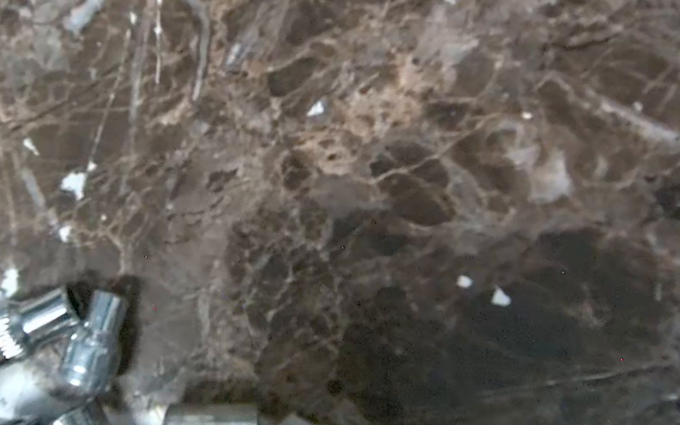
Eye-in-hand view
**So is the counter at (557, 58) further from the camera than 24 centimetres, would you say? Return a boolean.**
False

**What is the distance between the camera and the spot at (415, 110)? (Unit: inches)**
4.7 inches.

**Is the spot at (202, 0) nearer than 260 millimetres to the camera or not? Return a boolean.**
True

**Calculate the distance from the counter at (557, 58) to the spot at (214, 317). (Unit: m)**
0.091 metres.

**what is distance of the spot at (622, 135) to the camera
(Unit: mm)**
125 millimetres.

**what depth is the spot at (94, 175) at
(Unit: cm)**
10.9 centimetres.

